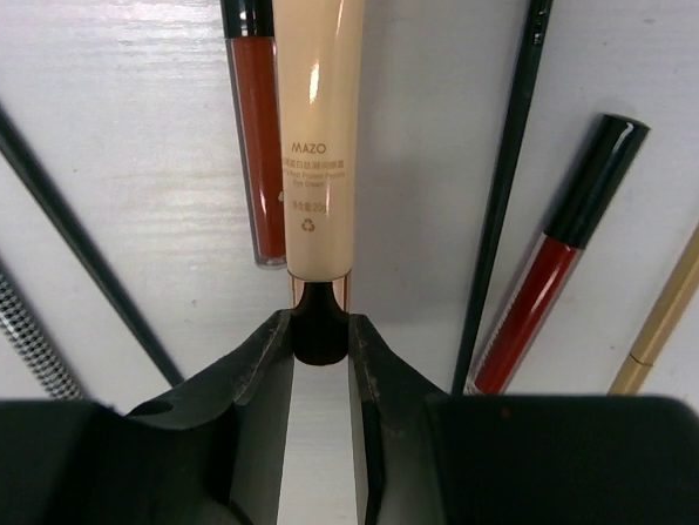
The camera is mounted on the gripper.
From where the camera is, is the gold stick at [678, 291] the more distant one compared to the beige tube at [320, 133]? Yes
From where the camera is, is the red gloss stick at [256, 145] the more distant one compared to the patterned stick at [15, 309]? No
From where the camera is, is the spot at [552, 94] the more distant one compared to the spot at [653, 377]? No
From where the camera is, is the spot at [552, 509] the more distant one compared to the spot at [542, 224]? No
From the camera, how far is the long black stick at [62, 221]? Use mm. Digits only. 143
Quick one: depth of the thin black stick at [508, 168]? Use mm. Digits only. 139
If I'm looking through this camera, how far away is the spot at [94, 235]? Use mm. Digits only. 148
does the spot at [38, 145] exceed 60 millimetres in distance from the camera Yes
